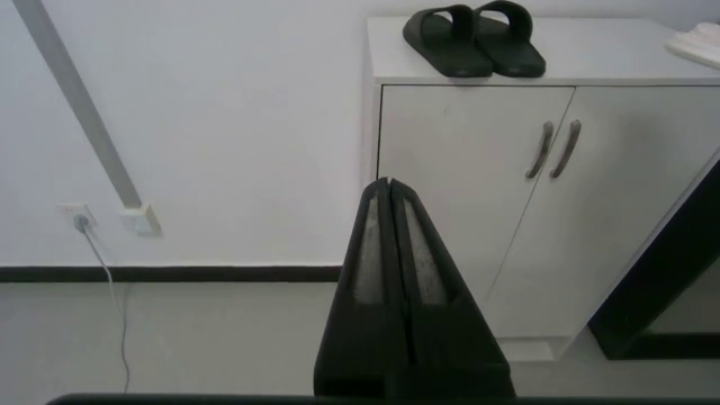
Guess how far the spot at pixel (x=231, y=359) is from the lens. Measure in mm.
873 millimeters
Which of the white cabinet seen at (x=461, y=192) and the spot at pixel (x=53, y=126) is the camera farther from?
the spot at pixel (x=53, y=126)
Estimate depth: the spot at pixel (x=687, y=345). Measure in mm.
881 millimeters
